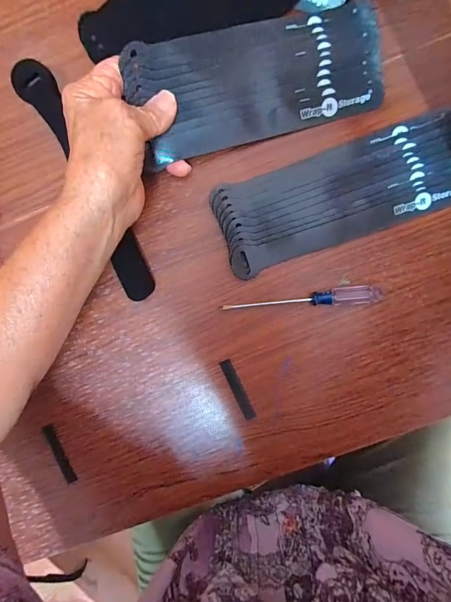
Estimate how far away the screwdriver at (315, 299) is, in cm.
27.7
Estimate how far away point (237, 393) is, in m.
0.286
